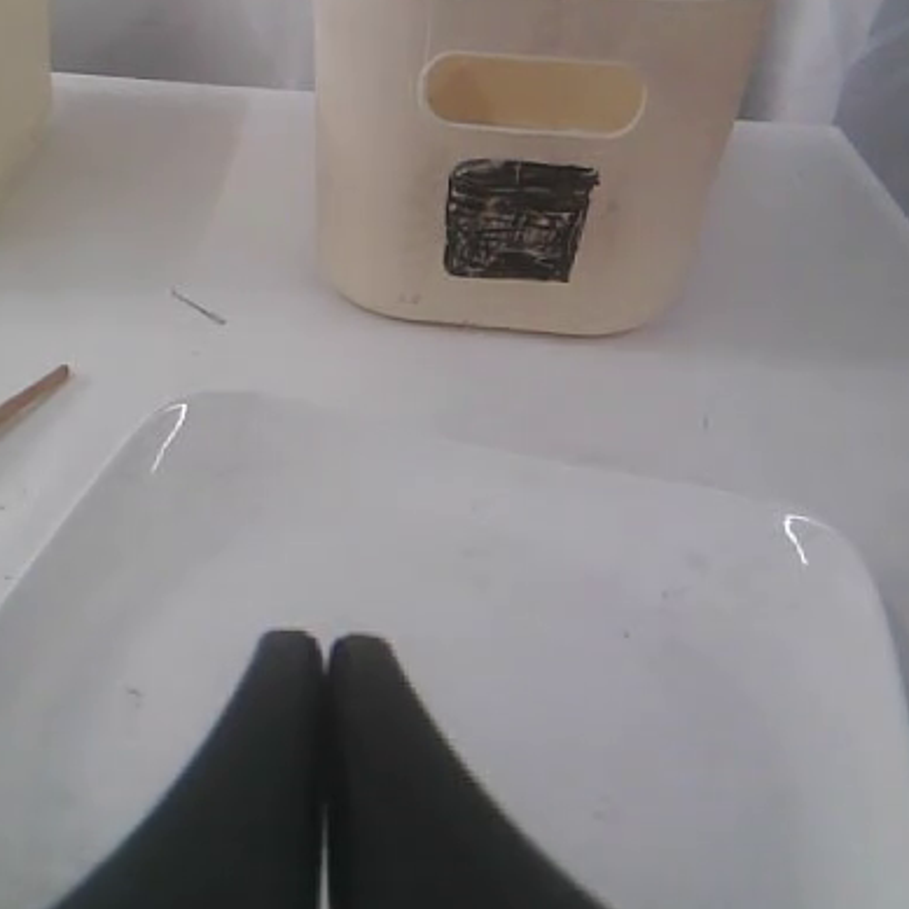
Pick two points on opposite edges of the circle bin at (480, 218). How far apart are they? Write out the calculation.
Actual size ≈ 14.2 cm
Opposite edges: (318, 112), (737, 112)
Apparent size = 737 - 318 = 419 px
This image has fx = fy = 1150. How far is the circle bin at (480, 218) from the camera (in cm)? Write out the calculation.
Depth = focal length × actual size / apparent size = 1150 × 14.2 / 419 = 39.0 cm
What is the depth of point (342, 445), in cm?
38.7
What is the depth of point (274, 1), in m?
0.675
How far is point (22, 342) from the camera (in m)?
0.446
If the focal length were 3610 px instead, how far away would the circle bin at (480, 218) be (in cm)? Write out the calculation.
Depth = focal length × actual size / apparent size = 3610 × 14.2 / 419 = 122.3 cm
